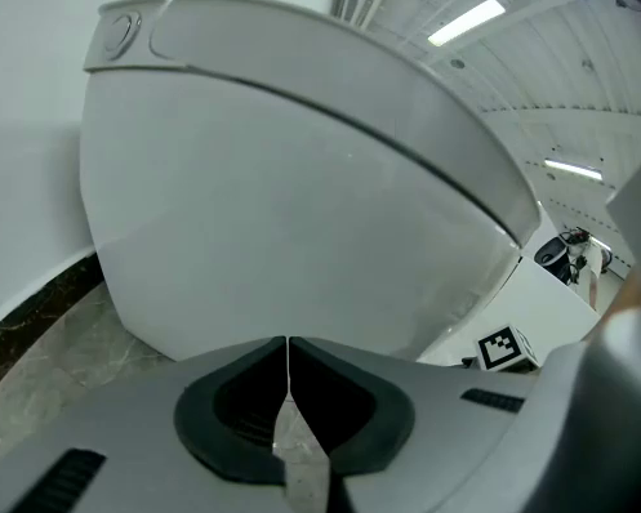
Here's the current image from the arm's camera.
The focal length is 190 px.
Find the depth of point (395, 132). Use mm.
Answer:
approx. 117 mm
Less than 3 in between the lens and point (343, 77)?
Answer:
no
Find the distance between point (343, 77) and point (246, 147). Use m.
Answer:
approx. 0.079 m
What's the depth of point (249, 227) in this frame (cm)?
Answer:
approx. 15.0 cm
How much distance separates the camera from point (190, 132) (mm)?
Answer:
approx. 107 mm
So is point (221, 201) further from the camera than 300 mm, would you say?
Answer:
no
